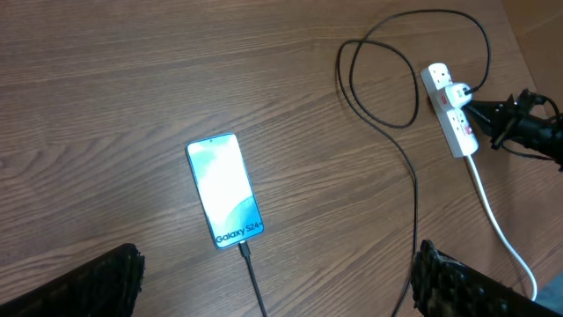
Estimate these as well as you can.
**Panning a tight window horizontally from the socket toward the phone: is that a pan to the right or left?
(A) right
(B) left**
B

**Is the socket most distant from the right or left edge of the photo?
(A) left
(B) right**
A

